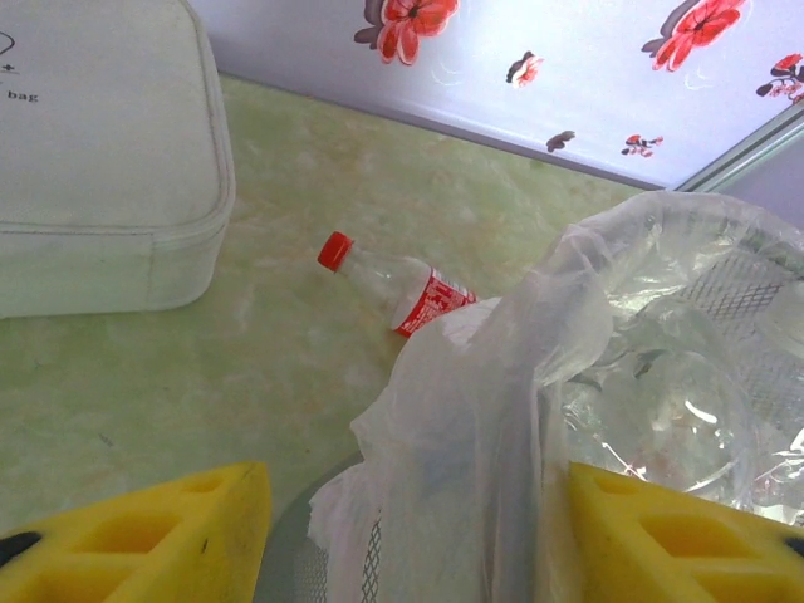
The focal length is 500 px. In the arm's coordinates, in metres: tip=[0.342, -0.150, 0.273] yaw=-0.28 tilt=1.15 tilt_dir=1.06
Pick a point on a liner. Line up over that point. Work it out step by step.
Liner: pixel (503, 378)
Going straight down, the gripper lands at: (402, 458)
Offset right in the image ≈ 0.012 m
Offset up in the image ≈ 0.012 m
Image right, in the arm's axes = (cos(yaw), sin(yaw)) = (cos(-0.28), sin(-0.28)) = (0.961, -0.276)
Image up, in the arm's axes = (-sin(yaw), cos(yaw)) = (0.276, 0.961)
Move = offset right × image right + offset up × image up = 0.012 × (0.961, -0.276) + 0.012 × (0.276, 0.961) = (0.015, 0.008) m
Target = tip + move = (0.342, -0.150) + (0.015, 0.008) = (0.357, -0.142) m
Distance to move = √(0.015² + 0.008²) = 0.017 m
Lined up to begin with (within 0.02 m)? 0.017 < 0.02, so yes
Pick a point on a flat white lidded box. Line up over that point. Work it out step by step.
Flat white lidded box: pixel (102, 165)
Going straight down, the gripper lands at: (402, 458)
Offset right in the image ≈ -0.113 m
Offset up in the image ≈ 0.185 m
Image right, in the arm's axes = (cos(yaw), sin(yaw)) = (cos(-0.28), sin(-0.28)) = (0.961, -0.276)
Image up, in the arm's axes = (-sin(yaw), cos(yaw)) = (0.276, 0.961)
Move = offset right × image right + offset up × image up = -0.113 × (0.961, -0.276) + 0.185 × (0.276, 0.961) = (-0.058, 0.209) m
Target = tip + move = (0.342, -0.150) + (-0.058, 0.209) = (0.284, 0.059) m
Distance to move = √((-0.058)² + 0.209²) = 0.217 m
Lined up to begin with (within 0.02 m)? 0.217 ≥ 0.02, so no
